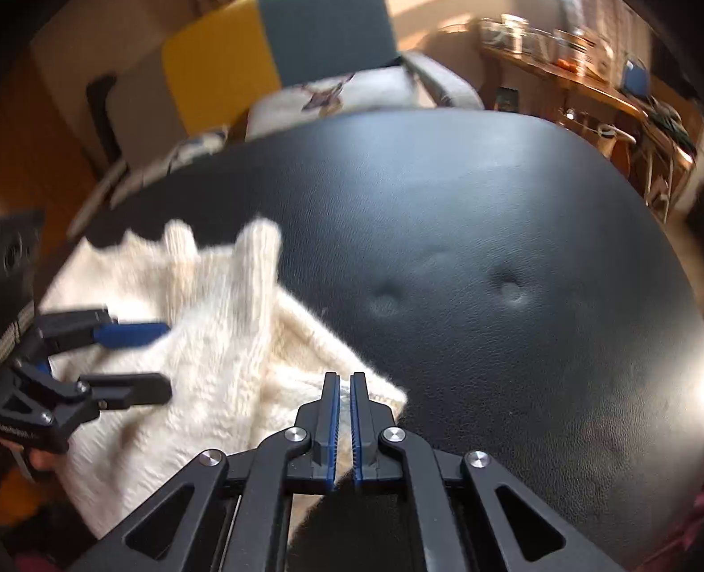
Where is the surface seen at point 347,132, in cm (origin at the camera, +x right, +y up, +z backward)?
(-0.4, 15.1, -23.9)

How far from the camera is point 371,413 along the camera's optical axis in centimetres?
8.1

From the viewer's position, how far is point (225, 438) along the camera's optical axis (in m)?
0.094

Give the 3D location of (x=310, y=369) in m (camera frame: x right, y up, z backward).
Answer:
(-0.018, -0.036, -0.114)

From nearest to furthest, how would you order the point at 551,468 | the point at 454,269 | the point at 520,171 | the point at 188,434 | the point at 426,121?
the point at 551,468, the point at 188,434, the point at 454,269, the point at 520,171, the point at 426,121

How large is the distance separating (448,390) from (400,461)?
47mm

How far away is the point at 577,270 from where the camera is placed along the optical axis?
116 mm

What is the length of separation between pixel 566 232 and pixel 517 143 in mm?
114

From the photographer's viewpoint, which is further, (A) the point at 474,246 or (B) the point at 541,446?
(A) the point at 474,246

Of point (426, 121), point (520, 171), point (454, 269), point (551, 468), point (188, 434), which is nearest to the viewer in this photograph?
point (551, 468)

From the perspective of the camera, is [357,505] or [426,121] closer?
[357,505]

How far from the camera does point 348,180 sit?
0.189 metres

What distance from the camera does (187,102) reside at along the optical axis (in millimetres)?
670

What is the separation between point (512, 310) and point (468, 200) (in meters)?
0.078

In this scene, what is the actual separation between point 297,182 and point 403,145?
0.306 feet

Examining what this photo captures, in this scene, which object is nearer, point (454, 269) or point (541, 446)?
point (541, 446)

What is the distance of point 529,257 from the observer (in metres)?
0.126

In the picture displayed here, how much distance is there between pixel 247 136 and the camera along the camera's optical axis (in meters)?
0.594

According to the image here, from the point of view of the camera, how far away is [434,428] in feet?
0.305

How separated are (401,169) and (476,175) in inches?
2.15

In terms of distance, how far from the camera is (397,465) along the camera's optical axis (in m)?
0.060

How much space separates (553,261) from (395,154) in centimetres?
14.1

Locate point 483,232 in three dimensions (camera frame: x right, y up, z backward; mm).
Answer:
(73, 31, -140)
